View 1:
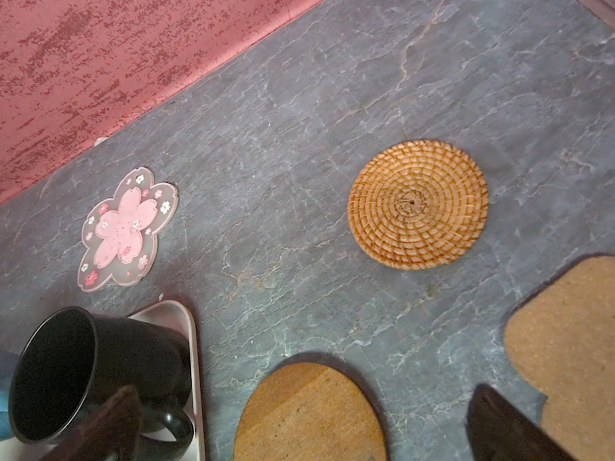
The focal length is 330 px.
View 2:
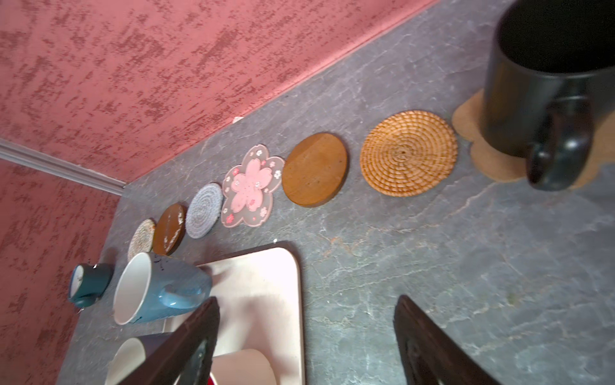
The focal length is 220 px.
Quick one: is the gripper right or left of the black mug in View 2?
Left
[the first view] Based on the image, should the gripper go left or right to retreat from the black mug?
Right
